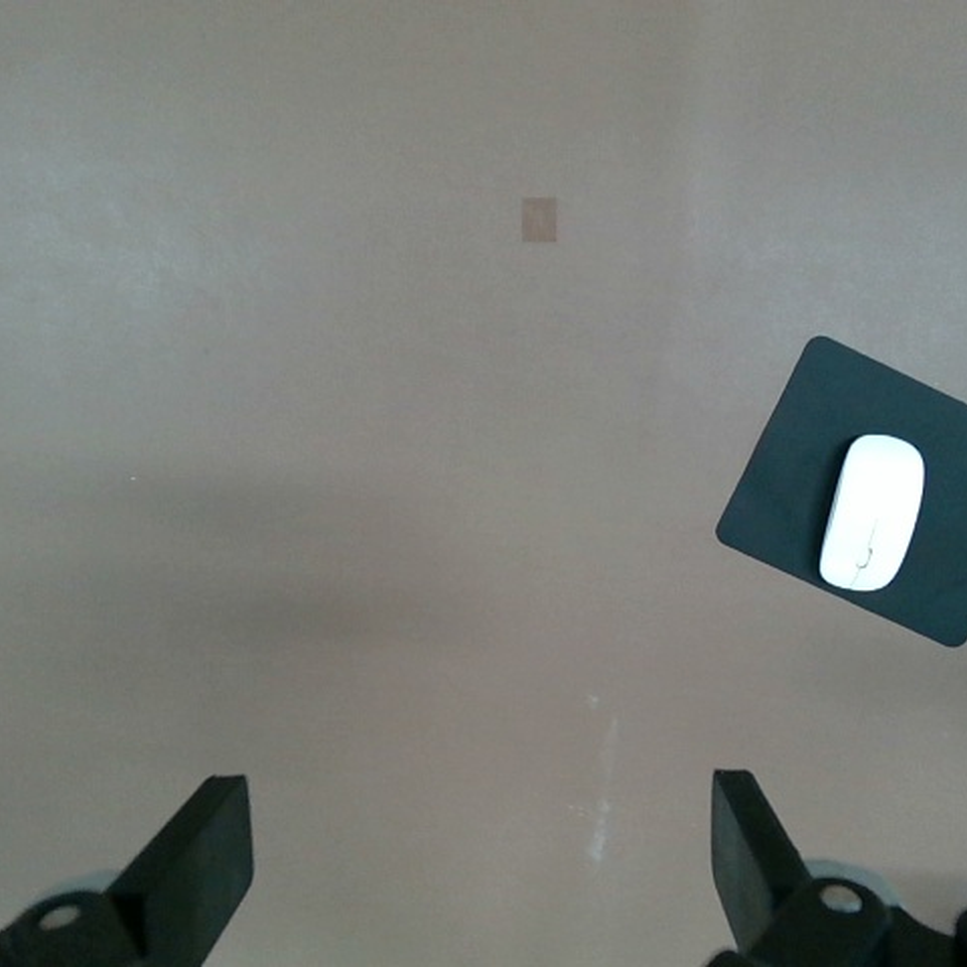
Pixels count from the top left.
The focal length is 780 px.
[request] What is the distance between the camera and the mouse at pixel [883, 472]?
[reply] 53.4 centimeters
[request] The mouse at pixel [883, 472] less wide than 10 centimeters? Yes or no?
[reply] yes
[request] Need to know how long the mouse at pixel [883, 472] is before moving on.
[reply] 11.2 centimeters
